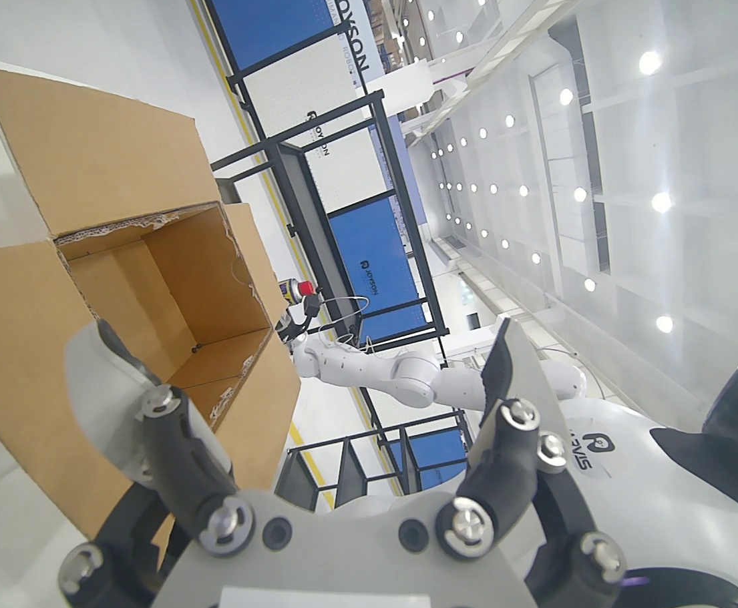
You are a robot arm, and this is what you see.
[request] closest to cam between pixel (591, 173) and pixel (475, 267)?
[reply] Pixel (591, 173).
[request] What depth would a depth sensor at the camera report for pixel (187, 41)? Report lengths in meters.
[reply] Approx. 2.20 metres.
[request] Is pixel (525, 88) farther from the camera than pixel (350, 120)?
[reply] Yes.
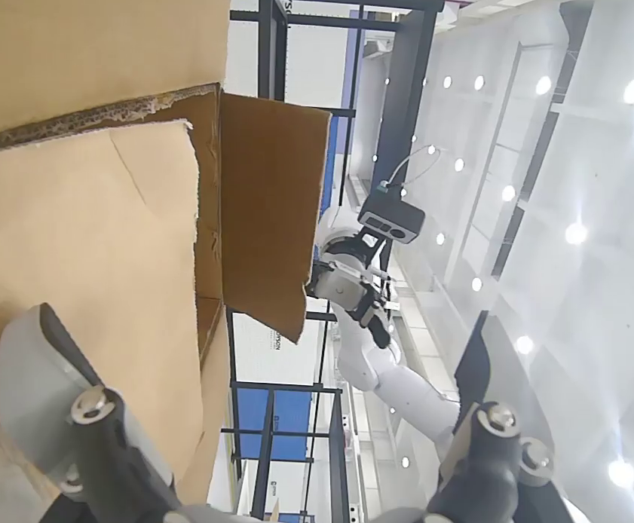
[request] closest to cam between pixel (476, 273) and pixel (195, 50)?
[reply] Pixel (195, 50).
[request] What depth would a depth sensor at the camera report for pixel (293, 237)? Report lengths in meters.
[reply] Approx. 0.38 metres.
[request] Is pixel (612, 221) farther from the camera than pixel (142, 495)?
[reply] Yes.
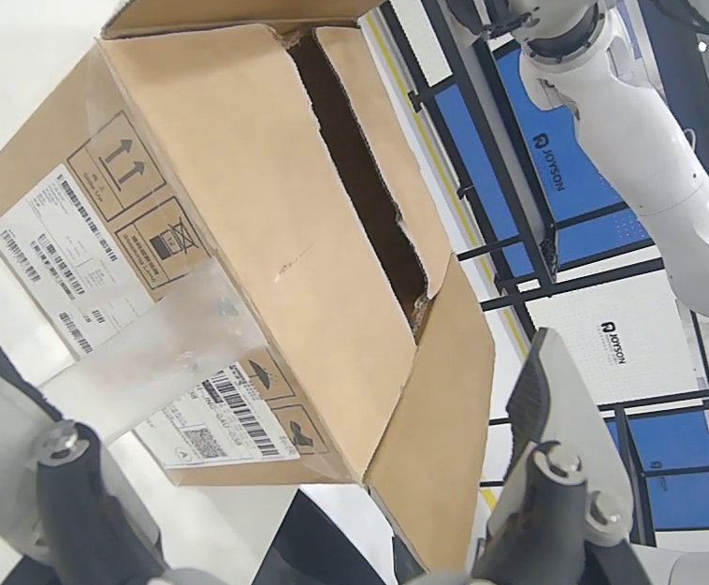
[request] closest to cam between pixel (598, 244) and pixel (145, 250)?
[reply] Pixel (145, 250).
[request] What depth would a depth sensor at the camera report for pixel (210, 106)? Report lengths in meters.
[reply] Approx. 0.20 metres.
[request] Is pixel (563, 28) farther from the camera than pixel (683, 350)?
[reply] No.
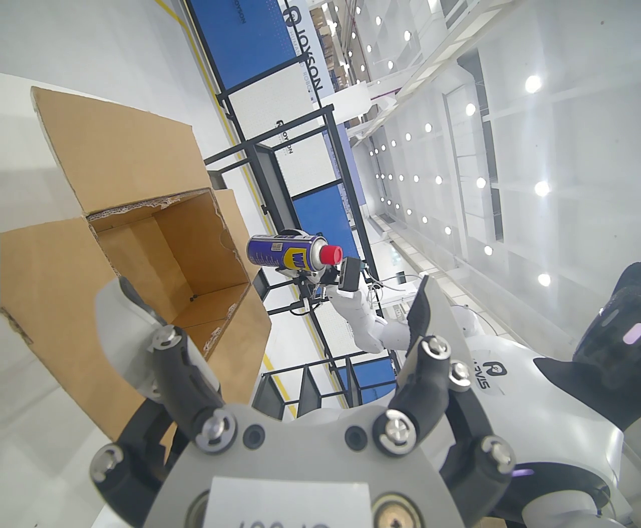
[request] closest to cam between pixel (271, 75) and pixel (402, 55)?
[reply] Pixel (271, 75).
[request] What depth would a depth sensor at the camera report for pixel (430, 191)? Report lengths in meters.
[reply] Approx. 5.64 metres.
[request] Is pixel (400, 221) farther from the camera than pixel (529, 120)?
[reply] Yes.
